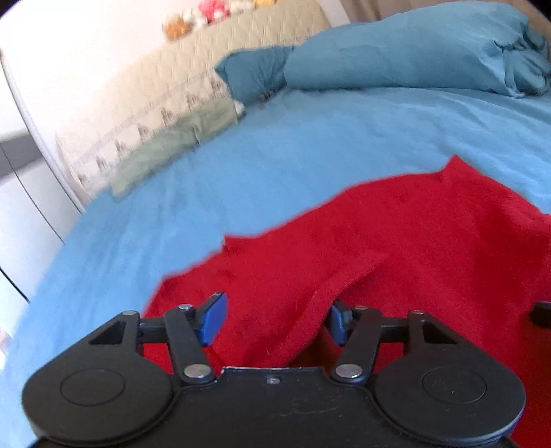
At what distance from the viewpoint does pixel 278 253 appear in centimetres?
20.7

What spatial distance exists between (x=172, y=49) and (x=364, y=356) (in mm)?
1544

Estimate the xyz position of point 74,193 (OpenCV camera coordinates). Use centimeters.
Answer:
(-129.6, -30.5, 128.3)

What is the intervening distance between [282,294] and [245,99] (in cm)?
117.6

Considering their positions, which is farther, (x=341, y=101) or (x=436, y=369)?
(x=341, y=101)

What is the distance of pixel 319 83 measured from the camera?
0.718m

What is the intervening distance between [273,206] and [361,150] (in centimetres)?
13.7

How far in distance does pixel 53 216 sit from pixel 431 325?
5.248 ft

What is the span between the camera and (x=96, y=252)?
47.1 cm

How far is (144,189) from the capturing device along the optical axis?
0.711 m

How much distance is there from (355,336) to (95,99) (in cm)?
162.1

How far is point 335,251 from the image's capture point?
7.09 inches

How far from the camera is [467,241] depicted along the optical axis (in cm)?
12.9

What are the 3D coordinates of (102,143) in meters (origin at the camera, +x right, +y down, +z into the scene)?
(-0.955, -0.546, 1.124)

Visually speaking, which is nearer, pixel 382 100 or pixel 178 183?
pixel 382 100

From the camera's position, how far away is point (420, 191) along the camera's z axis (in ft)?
0.588

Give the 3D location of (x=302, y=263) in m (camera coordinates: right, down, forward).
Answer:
(0.022, 0.017, 0.188)

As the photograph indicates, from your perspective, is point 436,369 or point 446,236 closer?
point 436,369

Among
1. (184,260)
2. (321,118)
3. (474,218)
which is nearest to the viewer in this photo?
(474,218)

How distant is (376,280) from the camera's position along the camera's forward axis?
0.141 metres

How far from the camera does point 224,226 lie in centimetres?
29.5

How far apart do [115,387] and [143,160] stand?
104.0 cm

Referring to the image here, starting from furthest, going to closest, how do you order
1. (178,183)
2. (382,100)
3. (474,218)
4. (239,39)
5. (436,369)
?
(239,39), (178,183), (382,100), (474,218), (436,369)
